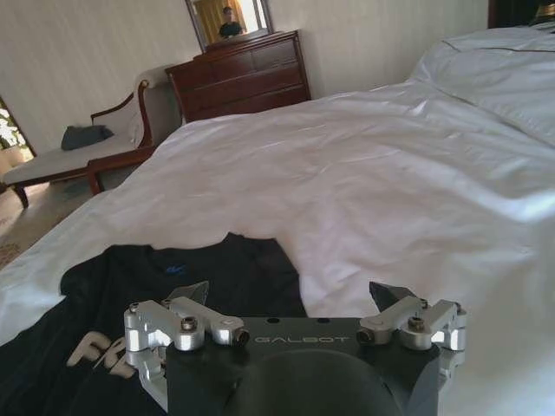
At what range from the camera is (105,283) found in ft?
1.74

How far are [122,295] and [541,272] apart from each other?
0.55 m

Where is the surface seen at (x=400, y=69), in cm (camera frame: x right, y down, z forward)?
(115.5, -129.1, 309.2)

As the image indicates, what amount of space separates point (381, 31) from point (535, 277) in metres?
3.14

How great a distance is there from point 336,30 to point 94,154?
7.960ft

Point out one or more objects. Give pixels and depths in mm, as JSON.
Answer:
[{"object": "T-shirt", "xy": [174, 276], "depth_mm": 539}]

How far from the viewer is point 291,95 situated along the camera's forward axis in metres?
2.85

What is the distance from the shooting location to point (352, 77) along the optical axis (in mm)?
3171

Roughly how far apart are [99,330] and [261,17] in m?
3.14

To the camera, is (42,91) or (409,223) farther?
(42,91)

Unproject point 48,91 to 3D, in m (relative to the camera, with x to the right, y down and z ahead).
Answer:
(-2.392, -1.265, 3.563)

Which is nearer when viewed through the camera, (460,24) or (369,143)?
(369,143)

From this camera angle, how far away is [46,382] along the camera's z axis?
390 mm

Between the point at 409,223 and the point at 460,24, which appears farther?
the point at 460,24

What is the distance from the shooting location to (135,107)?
2.87 meters

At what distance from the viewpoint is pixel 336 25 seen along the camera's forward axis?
2.98m

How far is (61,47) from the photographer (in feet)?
10.92

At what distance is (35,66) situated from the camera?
11.319 ft
